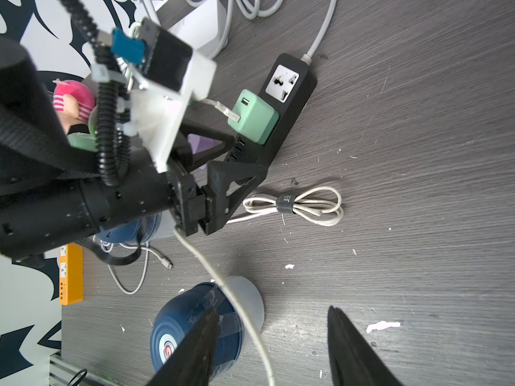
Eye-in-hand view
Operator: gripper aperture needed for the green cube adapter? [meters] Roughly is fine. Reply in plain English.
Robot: Approximately 0.05 m.
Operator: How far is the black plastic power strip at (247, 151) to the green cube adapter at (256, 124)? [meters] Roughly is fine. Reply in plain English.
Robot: About 0.04 m apart.
